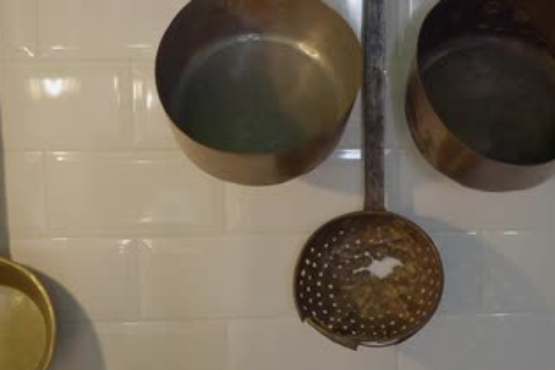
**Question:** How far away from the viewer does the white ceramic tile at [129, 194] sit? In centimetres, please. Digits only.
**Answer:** 77

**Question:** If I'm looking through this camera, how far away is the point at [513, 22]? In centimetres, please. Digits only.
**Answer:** 78

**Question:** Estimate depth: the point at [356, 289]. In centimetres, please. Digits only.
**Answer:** 78

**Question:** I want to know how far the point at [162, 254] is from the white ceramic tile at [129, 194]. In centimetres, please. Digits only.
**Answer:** 6

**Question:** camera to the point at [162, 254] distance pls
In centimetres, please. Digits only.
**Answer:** 78

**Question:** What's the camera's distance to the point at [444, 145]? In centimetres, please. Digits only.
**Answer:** 71

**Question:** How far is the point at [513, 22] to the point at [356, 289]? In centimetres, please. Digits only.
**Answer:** 27

